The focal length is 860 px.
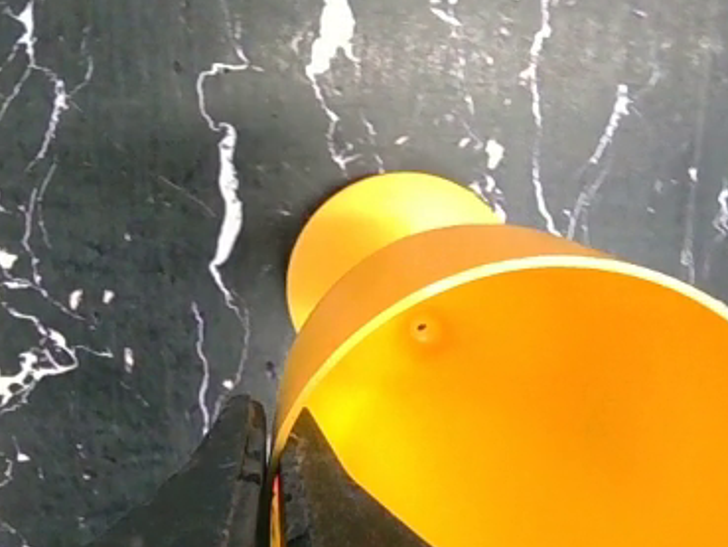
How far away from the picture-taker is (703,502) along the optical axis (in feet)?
0.471

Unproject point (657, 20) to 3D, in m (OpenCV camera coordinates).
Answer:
(0.096, -0.083, 0.296)

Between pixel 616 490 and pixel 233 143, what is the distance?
0.180 metres

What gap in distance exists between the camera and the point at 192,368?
304 mm

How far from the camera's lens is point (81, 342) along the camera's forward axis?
29.9 cm

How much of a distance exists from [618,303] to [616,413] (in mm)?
23

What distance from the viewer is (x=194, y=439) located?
0.309m

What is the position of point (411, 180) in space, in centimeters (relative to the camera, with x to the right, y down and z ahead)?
(1.5, -3.0, 28.4)

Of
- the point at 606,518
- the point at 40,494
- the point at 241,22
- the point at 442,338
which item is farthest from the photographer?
the point at 40,494

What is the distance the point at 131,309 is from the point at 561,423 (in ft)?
0.571

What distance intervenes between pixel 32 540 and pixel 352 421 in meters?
0.183

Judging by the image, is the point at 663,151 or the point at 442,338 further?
the point at 663,151

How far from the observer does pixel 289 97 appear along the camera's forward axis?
290 millimetres

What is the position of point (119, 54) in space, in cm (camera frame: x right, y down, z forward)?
(-8.2, -7.3, 28.3)

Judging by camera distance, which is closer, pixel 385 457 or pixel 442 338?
pixel 385 457

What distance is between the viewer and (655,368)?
0.152 metres

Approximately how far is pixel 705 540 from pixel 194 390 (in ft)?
0.662

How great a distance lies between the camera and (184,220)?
29.4cm

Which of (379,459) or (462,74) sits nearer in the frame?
(379,459)

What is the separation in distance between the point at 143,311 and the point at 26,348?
0.045 metres

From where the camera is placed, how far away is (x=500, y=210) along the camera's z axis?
0.303 metres

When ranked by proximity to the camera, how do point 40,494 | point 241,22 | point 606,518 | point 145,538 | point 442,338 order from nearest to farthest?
1. point 145,538
2. point 606,518
3. point 442,338
4. point 241,22
5. point 40,494

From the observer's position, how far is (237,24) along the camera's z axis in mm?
284
